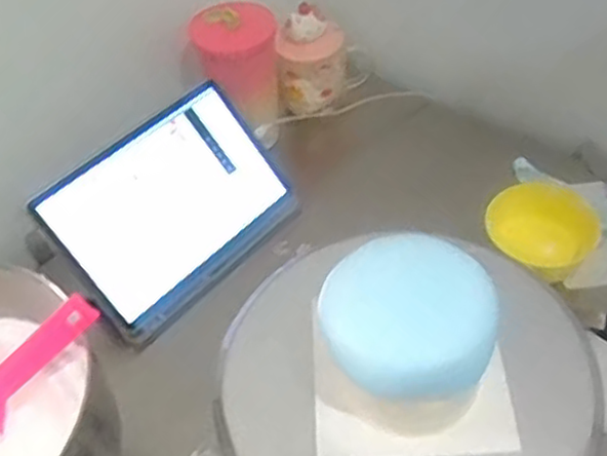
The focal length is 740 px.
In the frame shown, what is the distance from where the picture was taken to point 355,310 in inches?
19.97

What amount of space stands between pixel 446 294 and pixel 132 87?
0.663m

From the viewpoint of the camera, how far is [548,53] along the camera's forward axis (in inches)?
34.36

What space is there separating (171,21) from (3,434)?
0.592 m

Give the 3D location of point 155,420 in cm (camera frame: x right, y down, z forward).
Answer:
(-15.5, 20.1, 78.4)

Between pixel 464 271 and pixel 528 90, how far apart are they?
51.7cm

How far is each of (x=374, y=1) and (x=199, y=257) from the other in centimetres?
41.9

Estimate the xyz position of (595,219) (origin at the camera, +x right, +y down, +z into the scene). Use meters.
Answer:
(0.319, -0.010, 0.798)

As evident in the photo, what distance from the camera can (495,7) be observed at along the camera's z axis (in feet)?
2.881

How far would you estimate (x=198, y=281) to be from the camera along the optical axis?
81.6 centimetres

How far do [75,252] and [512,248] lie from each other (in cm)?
44.4

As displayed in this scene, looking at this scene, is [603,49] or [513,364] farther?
[603,49]

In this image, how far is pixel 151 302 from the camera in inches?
30.74

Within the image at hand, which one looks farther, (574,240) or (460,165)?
(460,165)

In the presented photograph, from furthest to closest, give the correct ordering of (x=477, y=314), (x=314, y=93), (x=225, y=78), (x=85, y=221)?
1. (x=314, y=93)
2. (x=225, y=78)
3. (x=85, y=221)
4. (x=477, y=314)

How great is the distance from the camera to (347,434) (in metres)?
0.542

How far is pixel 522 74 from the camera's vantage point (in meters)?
0.932

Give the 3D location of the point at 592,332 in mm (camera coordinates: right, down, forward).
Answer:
(287, 104, 727)

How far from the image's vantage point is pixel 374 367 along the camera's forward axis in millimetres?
493

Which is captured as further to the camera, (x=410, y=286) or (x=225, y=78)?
(x=225, y=78)

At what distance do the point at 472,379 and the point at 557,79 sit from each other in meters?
0.519

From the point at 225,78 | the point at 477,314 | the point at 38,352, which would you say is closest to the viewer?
the point at 477,314

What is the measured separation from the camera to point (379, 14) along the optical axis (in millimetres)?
983
